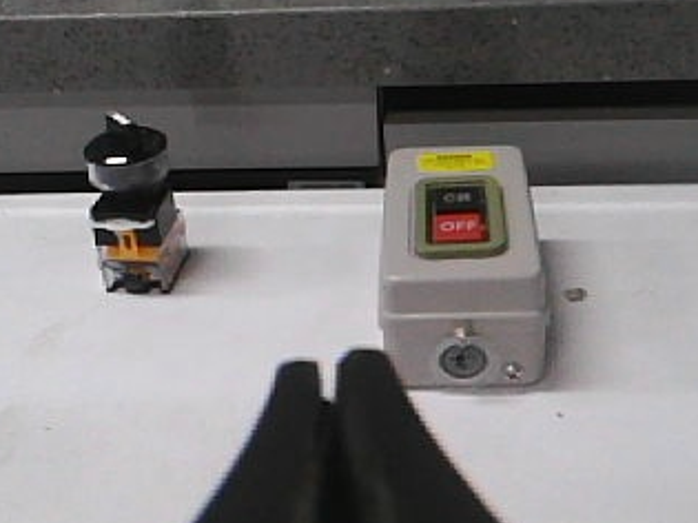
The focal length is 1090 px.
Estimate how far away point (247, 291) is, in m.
0.463
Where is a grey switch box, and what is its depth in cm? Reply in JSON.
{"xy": [462, 269], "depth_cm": 37.7}
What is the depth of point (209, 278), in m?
0.474
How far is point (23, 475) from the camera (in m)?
0.373
